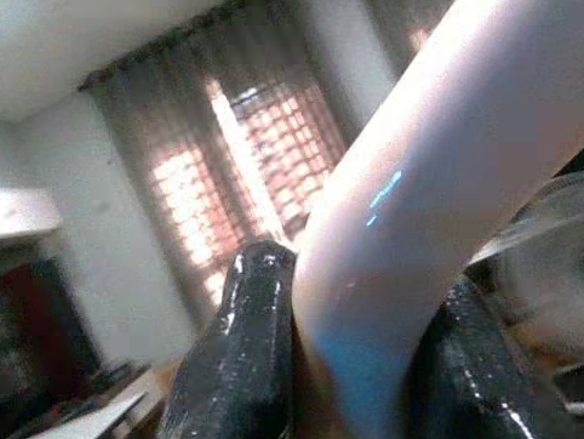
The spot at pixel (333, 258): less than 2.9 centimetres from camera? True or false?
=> False
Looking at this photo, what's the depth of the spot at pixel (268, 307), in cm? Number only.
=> 7.0
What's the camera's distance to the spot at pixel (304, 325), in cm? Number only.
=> 6.9
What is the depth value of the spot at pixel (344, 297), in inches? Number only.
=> 2.5
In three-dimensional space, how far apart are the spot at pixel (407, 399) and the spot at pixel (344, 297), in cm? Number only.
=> 1.8
